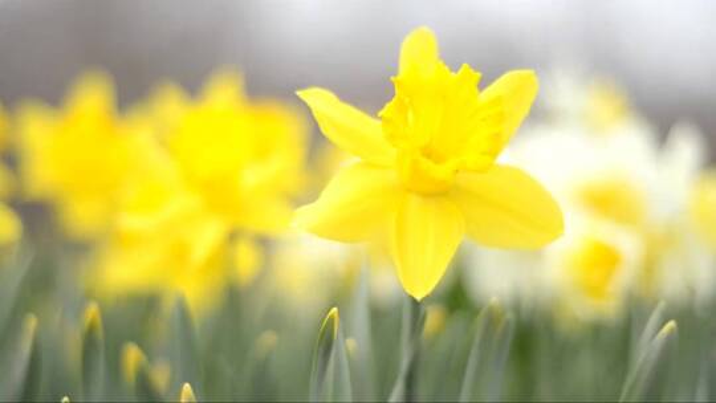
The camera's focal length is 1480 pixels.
- Does a 1 cm opening suffice to grasp the yellow petal @ (507, 208) across its width?
- no
- Work out how far the narrow green leaf @ (183, 346) is from the yellow petal @ (507, 208). Use centimetres.
- 13.4 cm
- Roughly how long would you say the yellow petal @ (507, 208) is in centimetres?
- 4.2 cm
